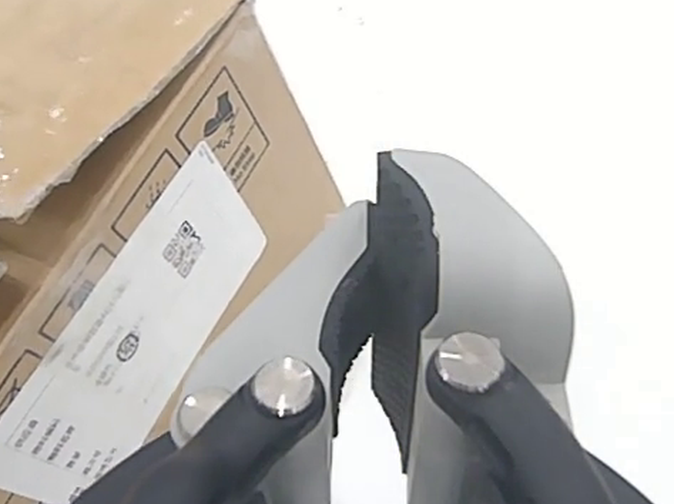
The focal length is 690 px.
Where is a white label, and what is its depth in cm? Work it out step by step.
Pixel: (116, 365)
Edge pixels: (25, 494), (239, 197)
Size in pixels = sqrt((239 - 25)^2 + (494 - 197)^2) = 366 px
True size: about 12.9 cm
Depth = focal length * true size / size in pixels = 690 * 12.9 / 366 = 24.3 cm
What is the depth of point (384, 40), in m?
0.44
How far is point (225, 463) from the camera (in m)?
0.08
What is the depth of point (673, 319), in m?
0.32
